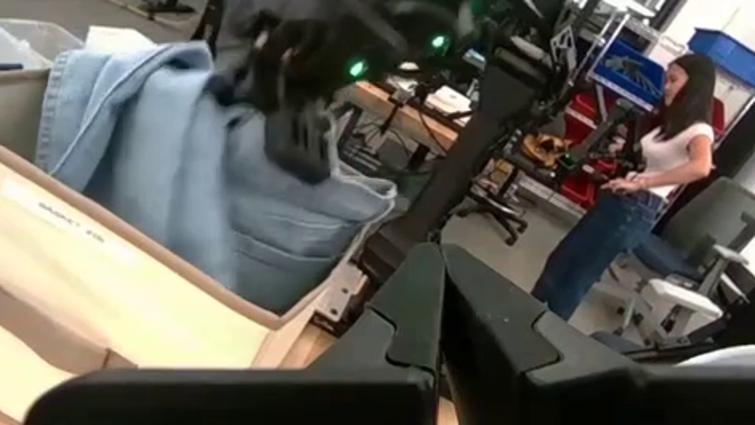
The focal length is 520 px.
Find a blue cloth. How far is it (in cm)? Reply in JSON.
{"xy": [145, 145], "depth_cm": 37.1}
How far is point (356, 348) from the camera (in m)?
0.064
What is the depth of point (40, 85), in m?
0.415
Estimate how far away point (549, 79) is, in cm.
53.6
